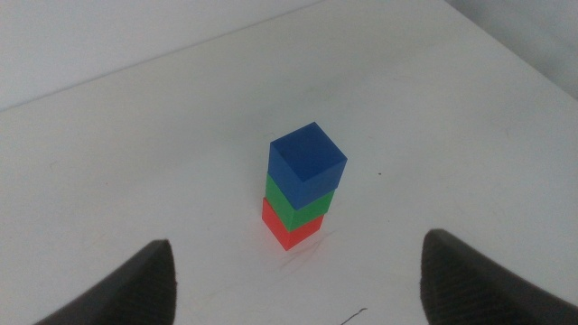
grip width for the blue cube at (308,161)	7 centimetres
